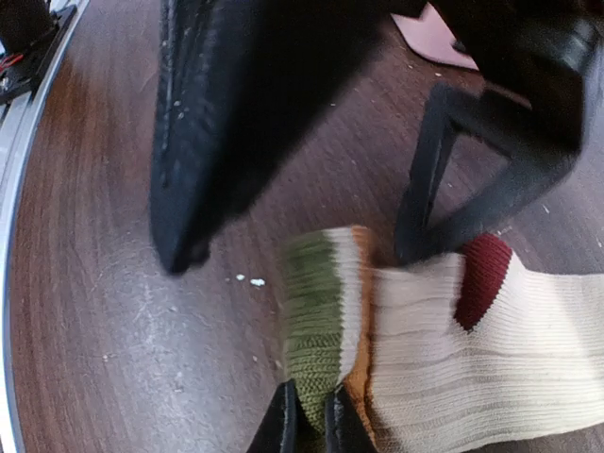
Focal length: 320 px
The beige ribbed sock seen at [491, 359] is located 0.073 metres from the end effector's fingertips.
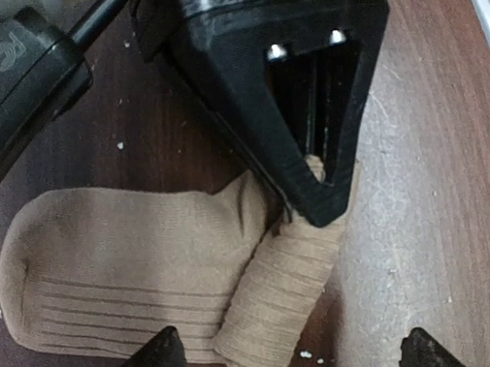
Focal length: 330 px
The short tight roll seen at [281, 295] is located 0.020 metres from the end effector's fingertips.
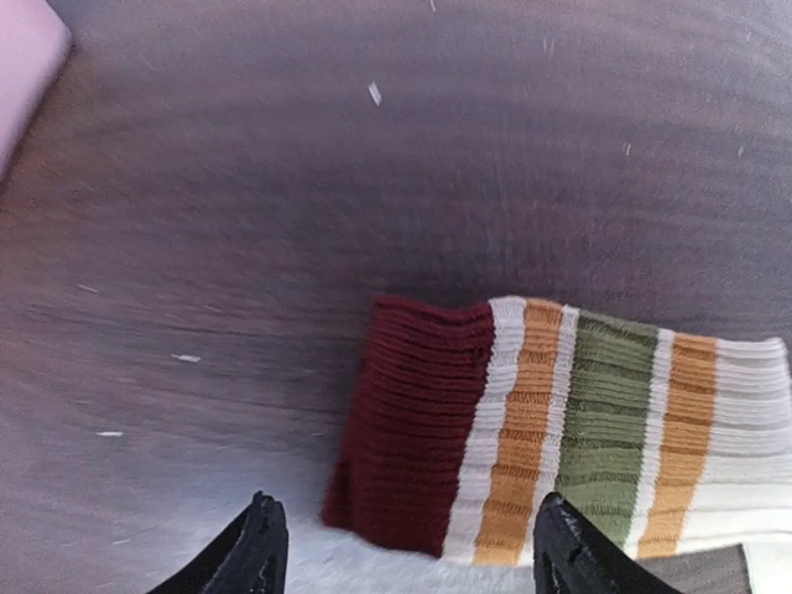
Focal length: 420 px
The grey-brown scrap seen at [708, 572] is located 0.142 metres from the end effector's fingertips.
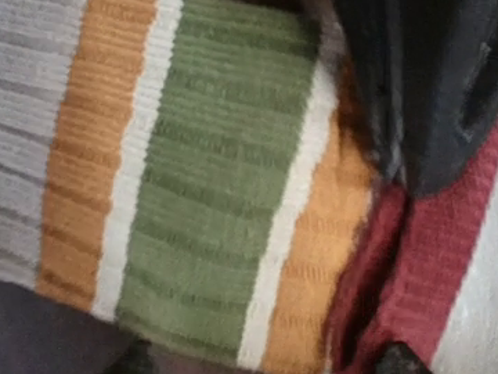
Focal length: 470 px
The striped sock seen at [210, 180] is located 0.044 metres from the end effector's fingertips.
